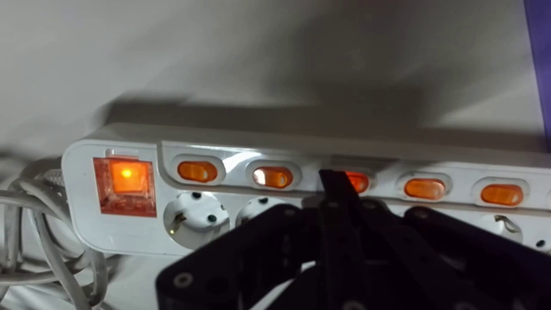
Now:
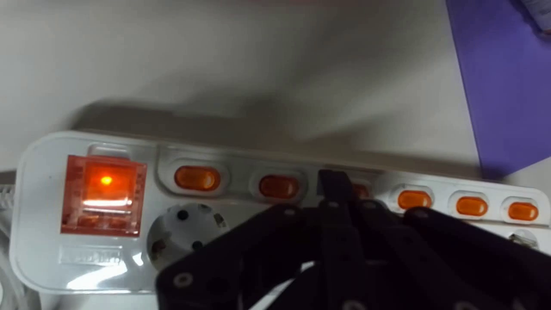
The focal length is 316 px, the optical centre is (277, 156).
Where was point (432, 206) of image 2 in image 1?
[446, 196]
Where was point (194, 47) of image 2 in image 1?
[193, 34]
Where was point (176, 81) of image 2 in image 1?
[181, 71]
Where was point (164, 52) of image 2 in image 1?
[165, 43]
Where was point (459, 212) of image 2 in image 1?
[484, 200]
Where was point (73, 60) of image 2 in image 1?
[92, 62]
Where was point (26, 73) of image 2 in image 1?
[61, 78]
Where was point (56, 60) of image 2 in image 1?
[79, 63]
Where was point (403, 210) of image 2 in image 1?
[409, 201]
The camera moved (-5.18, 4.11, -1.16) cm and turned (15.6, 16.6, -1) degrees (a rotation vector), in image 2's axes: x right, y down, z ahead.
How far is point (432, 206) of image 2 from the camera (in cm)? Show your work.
Match in image 1: (446, 196)
Lens distortion: small
Corrected for the turn = (446, 196) rotated by (-15.6, -16.6, 1) degrees = (347, 282)
Parallax in x = 347 - 432 = -85 px
Pixels from centre = 347 - 277 = 70 px
Depth = (focal length * move right - pixels from centre * move ahead) / parallax = (316 * (-5.18) - 70 * (-1.16)) / (-85) = (-1636.88 - (-81.2)) / (-85) = -1555.68 / (-85) = 18.3 cm
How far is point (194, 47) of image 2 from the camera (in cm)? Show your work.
Match in image 1: (193, 34)
Lens distortion: small
Corrected for the turn = (193, 34) rotated by (-15.6, -16.6, 1) degrees = (95, 115)
Parallax in x = 95 - 194 = -99 px
Pixels from centre = 95 - 277 = -182 px
Depth = (focal length * move right - pixels from centre * move ahead) / parallax = (316 * (-5.18) - (-182) * (-1.16)) / (-99) = (-1636.88 - 211.12) / (-99) = -1848 / (-99) = 18.7 cm
